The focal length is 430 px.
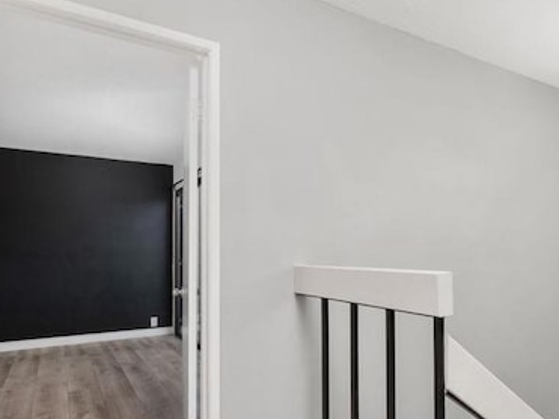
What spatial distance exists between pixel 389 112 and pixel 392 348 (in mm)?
1468

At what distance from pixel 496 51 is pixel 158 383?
3675 millimetres

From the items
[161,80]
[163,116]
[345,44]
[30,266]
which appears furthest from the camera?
[30,266]

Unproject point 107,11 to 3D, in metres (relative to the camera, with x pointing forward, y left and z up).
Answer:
(1.81, 0.61, 0.72)

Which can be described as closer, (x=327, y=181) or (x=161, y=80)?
(x=327, y=181)

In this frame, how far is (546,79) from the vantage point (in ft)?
9.97

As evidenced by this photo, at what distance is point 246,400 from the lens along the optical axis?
1861 millimetres

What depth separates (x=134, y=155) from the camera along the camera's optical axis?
20.5ft

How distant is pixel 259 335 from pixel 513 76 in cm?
253

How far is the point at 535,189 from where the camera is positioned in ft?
9.86

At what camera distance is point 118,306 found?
6.29 meters

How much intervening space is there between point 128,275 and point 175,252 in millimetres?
680

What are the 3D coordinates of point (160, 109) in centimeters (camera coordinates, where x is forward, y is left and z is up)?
(427, 102, 88)

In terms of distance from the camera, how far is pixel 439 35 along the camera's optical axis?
2527mm

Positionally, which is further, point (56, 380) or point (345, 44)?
point (56, 380)

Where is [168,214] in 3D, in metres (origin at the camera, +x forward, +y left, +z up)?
(6.72, 1.56, -0.11)

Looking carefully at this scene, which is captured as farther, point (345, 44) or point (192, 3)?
point (345, 44)

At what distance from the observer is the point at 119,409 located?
3.18 meters

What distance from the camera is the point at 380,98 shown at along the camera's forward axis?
239cm

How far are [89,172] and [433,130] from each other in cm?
505

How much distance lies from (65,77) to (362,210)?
258cm

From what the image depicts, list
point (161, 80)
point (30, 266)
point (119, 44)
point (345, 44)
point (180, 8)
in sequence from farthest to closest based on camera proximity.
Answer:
point (30, 266) > point (161, 80) > point (119, 44) > point (345, 44) > point (180, 8)

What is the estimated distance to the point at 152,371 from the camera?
4321 millimetres
